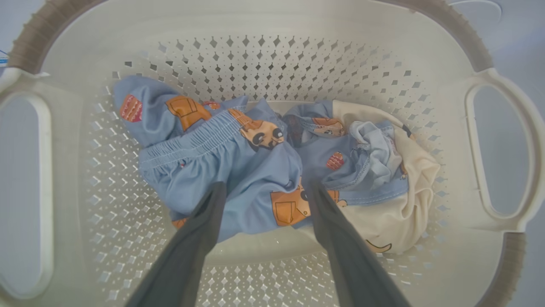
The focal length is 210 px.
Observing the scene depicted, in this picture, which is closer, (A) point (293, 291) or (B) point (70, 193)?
(B) point (70, 193)

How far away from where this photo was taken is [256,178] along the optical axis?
129mm

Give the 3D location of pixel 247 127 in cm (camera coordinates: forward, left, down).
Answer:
(13.1, 1.5, -1.2)

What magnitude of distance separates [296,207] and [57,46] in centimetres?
17.1

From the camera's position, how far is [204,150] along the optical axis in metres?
0.133

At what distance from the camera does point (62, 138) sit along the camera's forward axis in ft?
0.376

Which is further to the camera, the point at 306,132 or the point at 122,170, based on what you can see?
the point at 306,132

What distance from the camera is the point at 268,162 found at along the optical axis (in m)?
0.130

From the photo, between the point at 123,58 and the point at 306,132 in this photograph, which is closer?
the point at 123,58

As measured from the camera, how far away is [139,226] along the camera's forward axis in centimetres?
16.8

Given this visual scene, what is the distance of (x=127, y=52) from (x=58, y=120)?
0.191 feet

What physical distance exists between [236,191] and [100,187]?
96 millimetres

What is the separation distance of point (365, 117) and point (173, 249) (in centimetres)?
20.2

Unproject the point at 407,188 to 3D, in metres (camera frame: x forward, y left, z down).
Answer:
(0.160, -0.106, 0.032)

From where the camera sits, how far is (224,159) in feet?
0.433

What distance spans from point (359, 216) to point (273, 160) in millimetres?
95

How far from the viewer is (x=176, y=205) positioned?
0.144m

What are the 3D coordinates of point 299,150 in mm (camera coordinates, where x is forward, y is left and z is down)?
(212, -29, 3)

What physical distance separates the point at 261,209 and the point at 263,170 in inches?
1.36

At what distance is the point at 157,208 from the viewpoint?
0.630 feet

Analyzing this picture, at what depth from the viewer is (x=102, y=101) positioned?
0.138 meters
